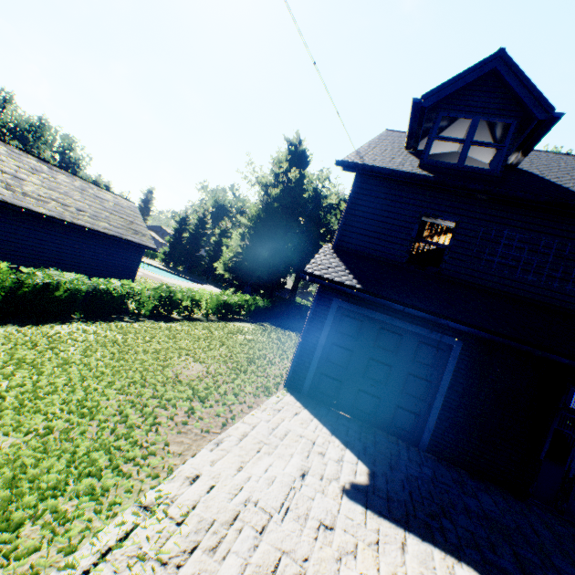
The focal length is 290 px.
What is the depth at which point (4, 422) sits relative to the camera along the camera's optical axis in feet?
14.4

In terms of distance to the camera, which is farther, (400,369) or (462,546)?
(400,369)

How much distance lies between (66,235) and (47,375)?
9527mm

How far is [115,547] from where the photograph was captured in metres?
2.86

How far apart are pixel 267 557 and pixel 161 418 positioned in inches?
115

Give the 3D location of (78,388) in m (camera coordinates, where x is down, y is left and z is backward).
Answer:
(2.06, 4.27, -5.92)

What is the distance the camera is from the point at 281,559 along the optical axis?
128 inches

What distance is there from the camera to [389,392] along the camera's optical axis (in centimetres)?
798

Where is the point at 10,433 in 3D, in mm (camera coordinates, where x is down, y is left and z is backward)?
(2122, 4009, -4200)

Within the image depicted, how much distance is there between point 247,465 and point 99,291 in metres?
10.3

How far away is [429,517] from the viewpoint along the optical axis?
4900 millimetres

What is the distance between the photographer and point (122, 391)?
6.21 meters

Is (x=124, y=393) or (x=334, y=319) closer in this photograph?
(x=124, y=393)

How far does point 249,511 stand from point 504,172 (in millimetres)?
10663

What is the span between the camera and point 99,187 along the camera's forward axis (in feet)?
53.4

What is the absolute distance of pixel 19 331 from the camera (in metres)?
8.12

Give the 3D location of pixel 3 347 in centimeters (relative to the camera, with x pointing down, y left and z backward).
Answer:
(142, 675, -689)

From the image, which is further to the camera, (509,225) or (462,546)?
(509,225)

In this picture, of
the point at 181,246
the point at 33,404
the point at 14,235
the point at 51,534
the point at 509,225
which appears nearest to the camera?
the point at 51,534

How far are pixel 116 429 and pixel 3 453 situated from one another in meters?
1.31

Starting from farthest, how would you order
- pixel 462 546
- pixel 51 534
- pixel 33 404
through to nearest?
pixel 33 404 > pixel 462 546 > pixel 51 534

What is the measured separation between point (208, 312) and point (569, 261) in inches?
697

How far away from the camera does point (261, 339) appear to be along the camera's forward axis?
15.2m
